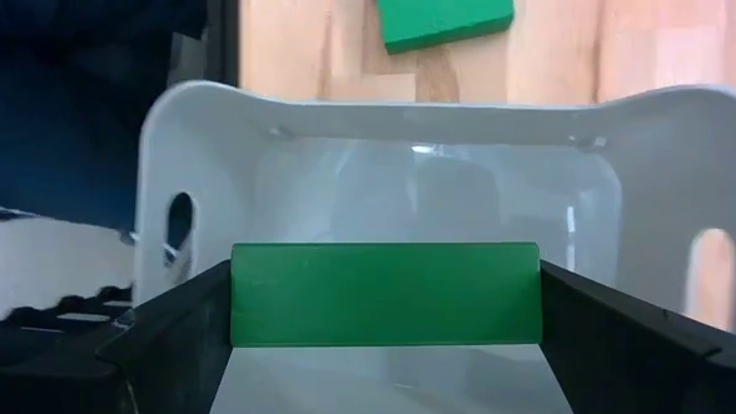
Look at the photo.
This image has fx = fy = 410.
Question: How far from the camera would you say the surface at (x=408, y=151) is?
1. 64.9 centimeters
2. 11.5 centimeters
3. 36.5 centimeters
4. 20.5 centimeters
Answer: 4

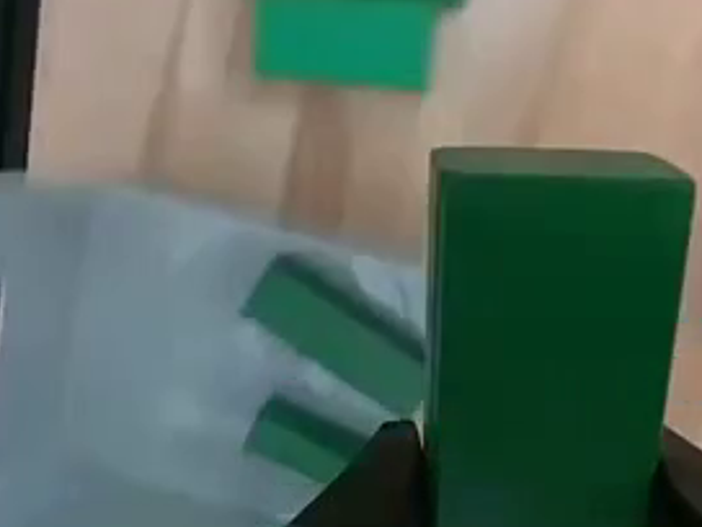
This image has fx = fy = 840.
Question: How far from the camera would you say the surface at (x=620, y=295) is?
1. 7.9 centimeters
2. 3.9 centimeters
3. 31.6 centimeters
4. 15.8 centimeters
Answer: 1

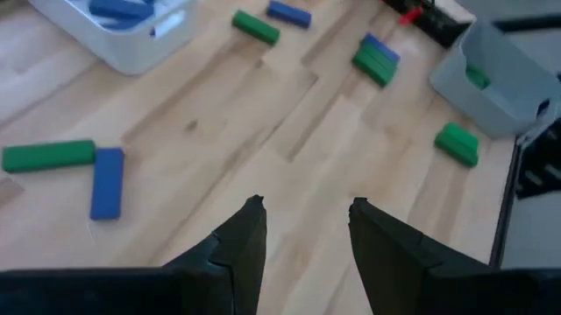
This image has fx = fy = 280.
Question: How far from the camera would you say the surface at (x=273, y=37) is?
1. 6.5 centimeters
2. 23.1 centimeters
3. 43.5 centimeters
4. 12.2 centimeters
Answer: 3

